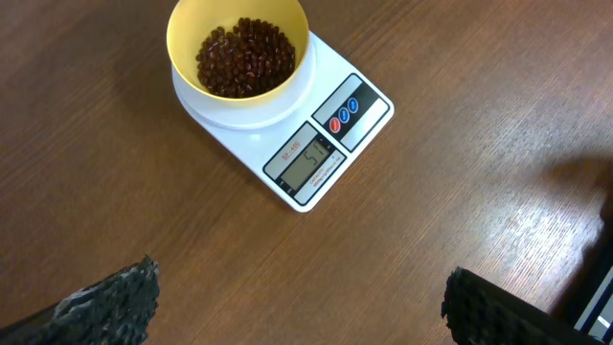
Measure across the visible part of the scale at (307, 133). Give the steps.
Actual size ≈ 15.1 cm
Edges: (231, 151), (327, 45)
Apparent size = √((327 - 231)² + (151 - 45)²) = 143 px
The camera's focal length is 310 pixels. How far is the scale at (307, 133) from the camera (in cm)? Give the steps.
Depth = focal length × actual size / apparent size = 310 × 15.1 / 143 = 32.7 cm
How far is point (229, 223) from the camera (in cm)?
31.2
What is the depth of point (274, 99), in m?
0.291
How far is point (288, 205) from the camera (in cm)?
31.8
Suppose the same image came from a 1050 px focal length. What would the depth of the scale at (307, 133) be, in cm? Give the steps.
Depth = focal length × actual size / apparent size = 1050 × 15.1 / 143 = 110.9 cm
